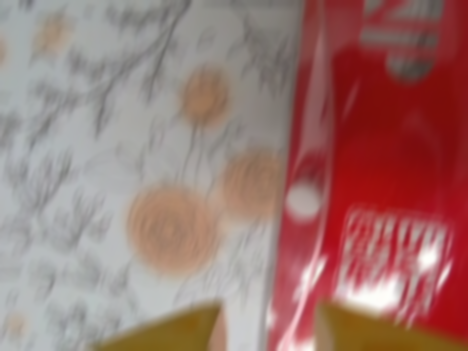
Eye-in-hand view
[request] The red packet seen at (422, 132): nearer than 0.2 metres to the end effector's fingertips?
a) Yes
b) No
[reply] a
